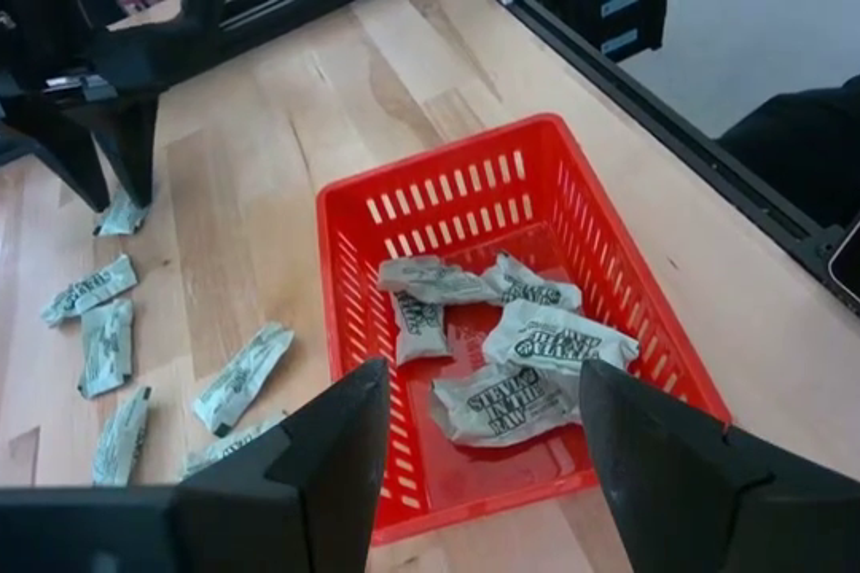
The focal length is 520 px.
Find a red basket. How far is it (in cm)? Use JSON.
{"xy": [500, 191], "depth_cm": 24.3}
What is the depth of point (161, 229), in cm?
33.4
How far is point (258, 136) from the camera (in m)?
0.366
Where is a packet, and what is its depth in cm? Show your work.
Position in the image: (547, 339)
Opposite edges: (495, 329), (638, 351)
Span in pixels = √((638 − 495)² + (351 − 329)²) = 145 px
Actual span ≈ 5.6 cm
Depth = focal length × actual span / span in pixels = 520 × 5.6 / 145 = 20.1 cm
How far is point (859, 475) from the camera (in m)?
0.173
